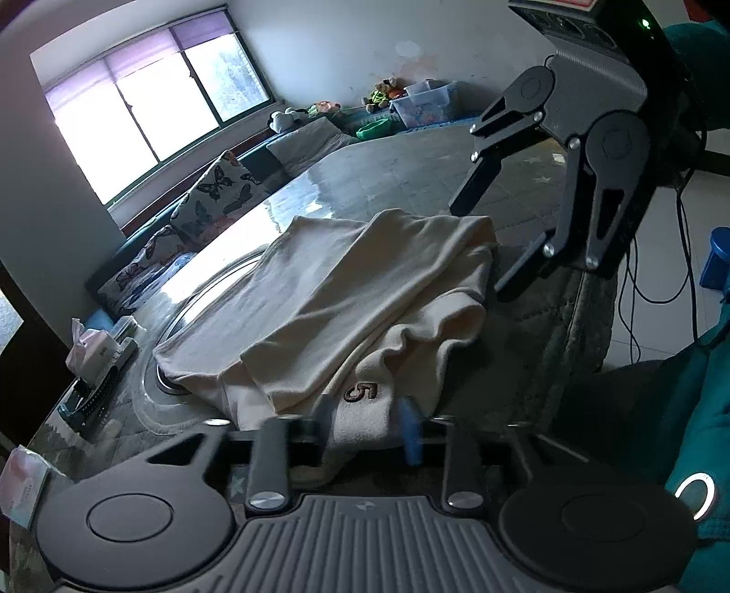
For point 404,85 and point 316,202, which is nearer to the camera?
point 316,202

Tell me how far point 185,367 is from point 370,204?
318 millimetres

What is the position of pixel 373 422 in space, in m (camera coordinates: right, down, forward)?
(0.003, 0.052, 0.169)

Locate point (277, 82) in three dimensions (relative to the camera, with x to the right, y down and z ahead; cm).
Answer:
(-92.3, -243.2, 273.7)

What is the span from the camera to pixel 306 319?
266mm

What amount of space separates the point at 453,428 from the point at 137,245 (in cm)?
222.5

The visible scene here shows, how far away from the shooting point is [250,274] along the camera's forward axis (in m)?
0.433

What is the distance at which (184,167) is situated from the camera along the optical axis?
237.5 centimetres

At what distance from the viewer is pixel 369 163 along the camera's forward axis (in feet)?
2.035

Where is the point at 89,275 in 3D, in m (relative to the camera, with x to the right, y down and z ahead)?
(-1.756, -0.282, 1.578)

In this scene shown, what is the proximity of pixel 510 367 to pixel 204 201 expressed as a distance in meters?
2.162

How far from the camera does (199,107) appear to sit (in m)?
2.438

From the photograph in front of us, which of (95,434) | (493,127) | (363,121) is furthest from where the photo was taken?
(363,121)

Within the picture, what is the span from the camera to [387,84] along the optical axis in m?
2.130

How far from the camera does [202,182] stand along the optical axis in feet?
6.067

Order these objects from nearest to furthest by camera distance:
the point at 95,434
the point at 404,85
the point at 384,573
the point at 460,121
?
the point at 384,573 < the point at 95,434 < the point at 460,121 < the point at 404,85

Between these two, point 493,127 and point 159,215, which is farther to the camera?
point 159,215

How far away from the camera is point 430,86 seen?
72.75 inches

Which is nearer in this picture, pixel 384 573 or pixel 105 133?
pixel 384 573

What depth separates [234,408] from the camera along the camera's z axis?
0.225 metres

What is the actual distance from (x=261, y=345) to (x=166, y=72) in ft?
11.273

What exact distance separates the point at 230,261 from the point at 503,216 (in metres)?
0.428

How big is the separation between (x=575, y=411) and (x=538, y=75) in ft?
0.712
